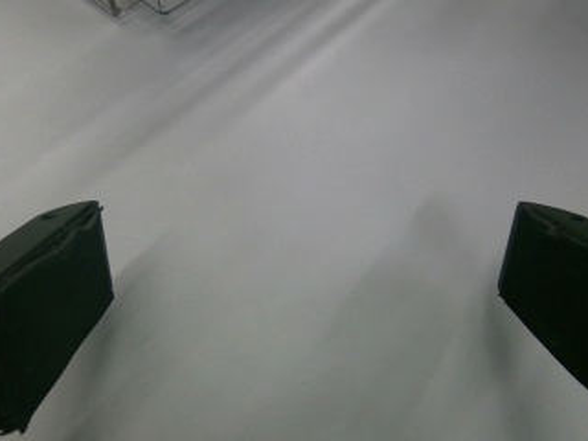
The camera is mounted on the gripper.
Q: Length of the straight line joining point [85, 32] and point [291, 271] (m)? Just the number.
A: 0.114
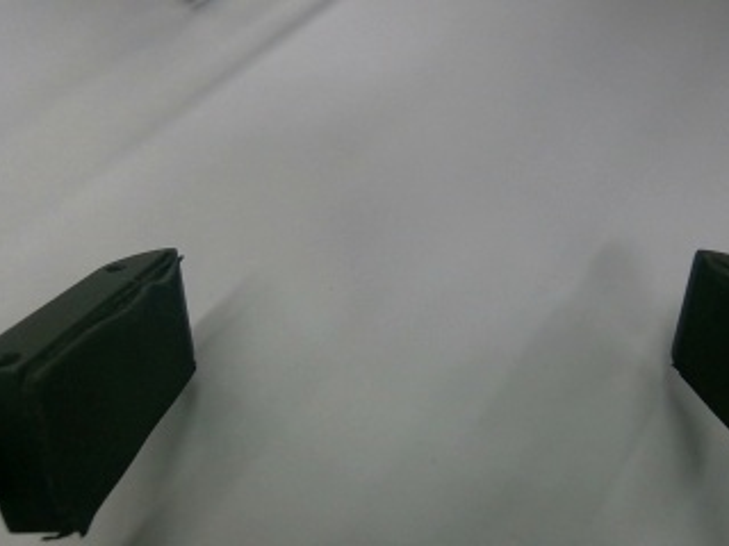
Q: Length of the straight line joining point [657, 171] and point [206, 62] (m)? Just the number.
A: 0.121
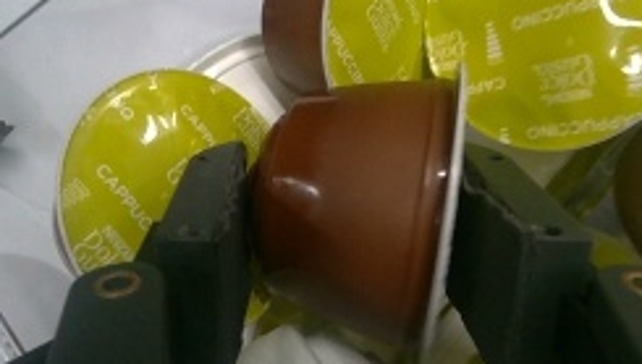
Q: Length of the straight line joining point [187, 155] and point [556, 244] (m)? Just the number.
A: 0.067
